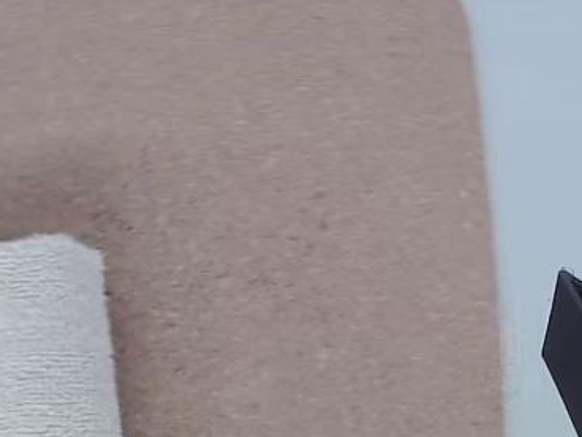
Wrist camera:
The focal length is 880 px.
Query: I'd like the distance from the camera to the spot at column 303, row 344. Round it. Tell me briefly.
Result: Maybe 27 centimetres.
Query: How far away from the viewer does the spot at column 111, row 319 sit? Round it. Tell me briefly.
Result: Looks like 27 centimetres.
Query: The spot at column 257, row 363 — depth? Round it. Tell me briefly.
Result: Approximately 27 centimetres.
